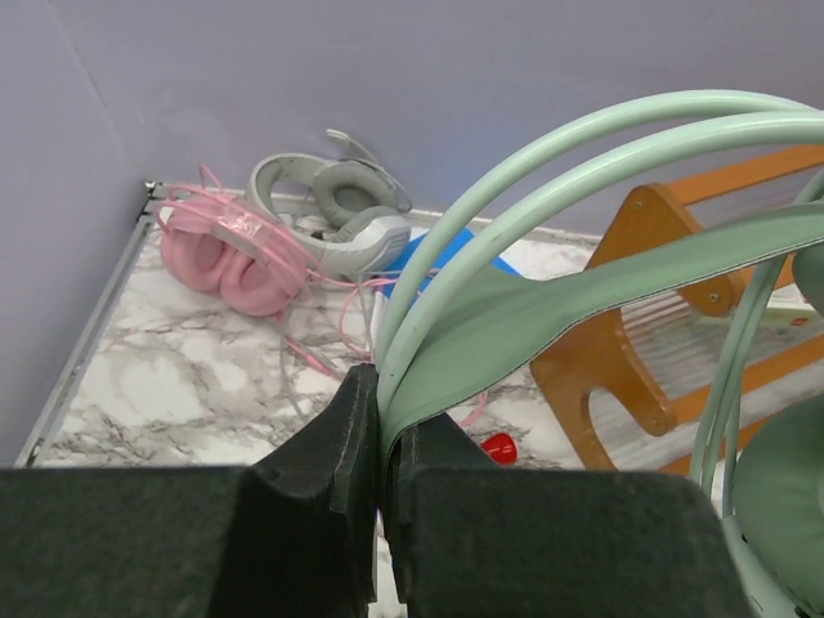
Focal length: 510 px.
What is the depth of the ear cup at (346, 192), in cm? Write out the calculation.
Physical size ~ 10.3 cm
Edges: (315, 202), (388, 179)
Size in the image = sqrt((388 - 315)**2 + (202 - 179)**2) = 77 px
Depth = focal length * physical size / size in the image = 510 * 10.3 / 77 = 68.2 cm
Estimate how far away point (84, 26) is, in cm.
54.9
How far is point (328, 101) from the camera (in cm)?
59.8
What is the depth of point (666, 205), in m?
0.35
